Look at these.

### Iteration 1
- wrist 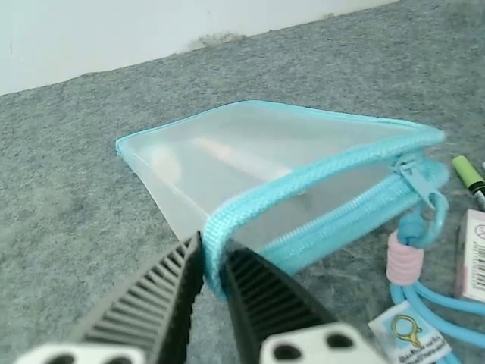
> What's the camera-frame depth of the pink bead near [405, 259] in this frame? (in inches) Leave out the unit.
6.4

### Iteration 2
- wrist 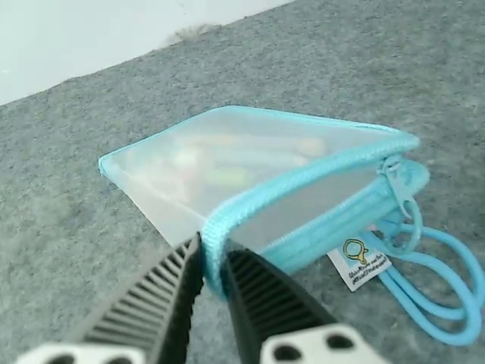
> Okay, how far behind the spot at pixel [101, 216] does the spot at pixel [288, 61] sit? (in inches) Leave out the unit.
3.0
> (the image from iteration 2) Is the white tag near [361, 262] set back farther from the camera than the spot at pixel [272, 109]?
Nope.
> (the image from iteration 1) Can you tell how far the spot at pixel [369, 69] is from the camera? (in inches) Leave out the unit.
12.6

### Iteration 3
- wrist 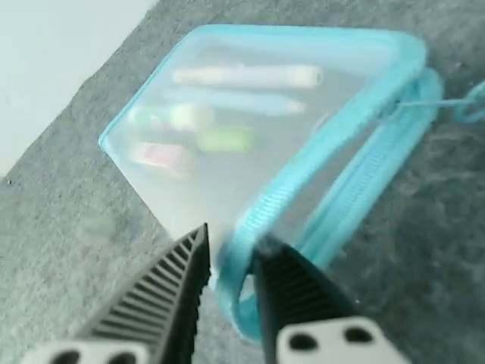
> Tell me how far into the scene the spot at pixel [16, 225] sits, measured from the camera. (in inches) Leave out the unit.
12.9

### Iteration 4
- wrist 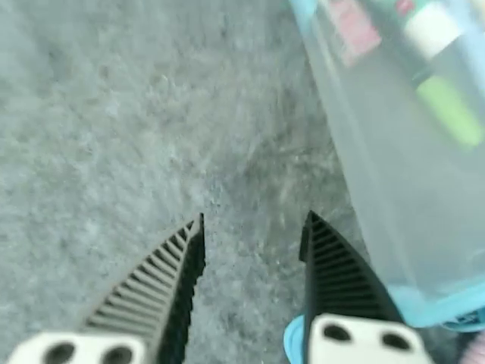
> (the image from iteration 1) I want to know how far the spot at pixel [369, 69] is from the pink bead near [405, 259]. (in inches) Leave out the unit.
8.5
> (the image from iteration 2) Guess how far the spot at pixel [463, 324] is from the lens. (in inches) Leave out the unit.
6.8
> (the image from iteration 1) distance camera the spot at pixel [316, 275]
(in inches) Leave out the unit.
7.7
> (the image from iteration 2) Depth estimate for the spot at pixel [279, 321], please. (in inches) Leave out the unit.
3.3
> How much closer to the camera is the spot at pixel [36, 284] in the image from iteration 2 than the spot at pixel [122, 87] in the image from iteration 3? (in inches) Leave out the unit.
3.7
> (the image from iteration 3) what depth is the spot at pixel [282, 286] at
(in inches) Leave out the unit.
3.8
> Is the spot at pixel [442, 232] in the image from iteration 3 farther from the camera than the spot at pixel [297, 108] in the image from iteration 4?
Nope.
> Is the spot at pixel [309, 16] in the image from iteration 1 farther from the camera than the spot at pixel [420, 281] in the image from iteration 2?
Yep.
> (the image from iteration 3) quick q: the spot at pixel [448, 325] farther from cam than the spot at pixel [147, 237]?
Nope.
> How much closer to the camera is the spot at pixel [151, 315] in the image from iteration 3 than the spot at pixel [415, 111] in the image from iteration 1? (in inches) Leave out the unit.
7.3
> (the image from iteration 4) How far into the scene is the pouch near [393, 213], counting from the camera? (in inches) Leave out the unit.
6.8
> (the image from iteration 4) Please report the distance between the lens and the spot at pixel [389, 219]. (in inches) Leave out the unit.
6.8
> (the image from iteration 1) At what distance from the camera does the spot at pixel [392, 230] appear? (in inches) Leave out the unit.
8.1
